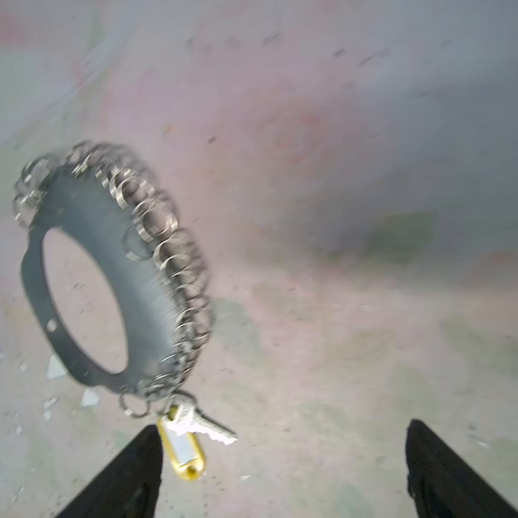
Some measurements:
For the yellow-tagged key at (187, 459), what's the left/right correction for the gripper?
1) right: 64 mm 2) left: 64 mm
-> 2
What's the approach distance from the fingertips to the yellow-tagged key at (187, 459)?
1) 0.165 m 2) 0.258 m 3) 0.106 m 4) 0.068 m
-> 4
